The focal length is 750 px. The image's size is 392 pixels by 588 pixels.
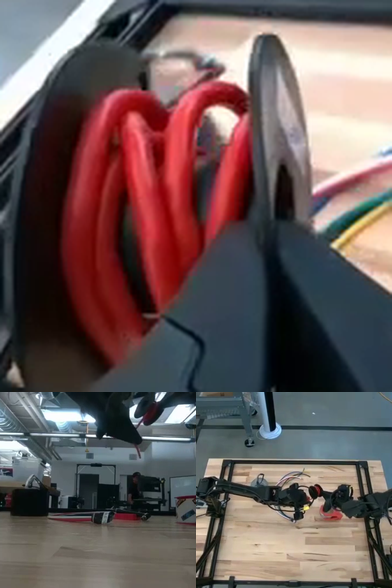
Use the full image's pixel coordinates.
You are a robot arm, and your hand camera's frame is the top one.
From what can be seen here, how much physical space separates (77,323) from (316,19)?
55.8 centimetres

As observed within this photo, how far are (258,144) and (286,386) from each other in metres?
0.033

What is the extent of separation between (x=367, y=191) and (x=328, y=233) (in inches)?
1.52

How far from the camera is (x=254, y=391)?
6.4cm

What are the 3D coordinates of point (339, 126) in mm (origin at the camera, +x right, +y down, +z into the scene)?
(102, -50, 535)

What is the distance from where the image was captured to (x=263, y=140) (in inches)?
4.16

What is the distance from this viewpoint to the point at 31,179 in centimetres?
11.4

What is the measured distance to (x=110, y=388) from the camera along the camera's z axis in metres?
0.063

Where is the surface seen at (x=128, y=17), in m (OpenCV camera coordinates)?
(-0.071, -0.188, 0.779)

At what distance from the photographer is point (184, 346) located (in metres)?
0.071

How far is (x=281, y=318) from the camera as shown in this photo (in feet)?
0.300

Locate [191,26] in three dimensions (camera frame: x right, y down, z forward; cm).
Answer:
(-0.5, -16.8, 73.6)

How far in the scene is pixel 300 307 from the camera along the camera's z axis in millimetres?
85

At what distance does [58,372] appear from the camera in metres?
0.115

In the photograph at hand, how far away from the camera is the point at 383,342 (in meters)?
0.073
